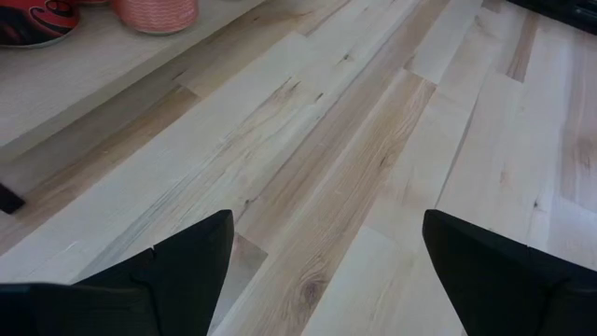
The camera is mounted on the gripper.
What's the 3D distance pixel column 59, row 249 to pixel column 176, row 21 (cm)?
About 17.9 centimeters apart.
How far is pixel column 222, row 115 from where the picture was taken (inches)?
Depth: 10.4 inches.
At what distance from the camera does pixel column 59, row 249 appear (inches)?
Pixel column 59, row 249 sits about 7.3 inches away.
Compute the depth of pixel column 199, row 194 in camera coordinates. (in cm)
The camera is 22.1 centimeters from pixel column 199, row 194.
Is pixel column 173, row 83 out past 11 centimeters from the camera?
Yes.
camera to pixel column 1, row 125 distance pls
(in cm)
Maybe 17.5 centimeters.
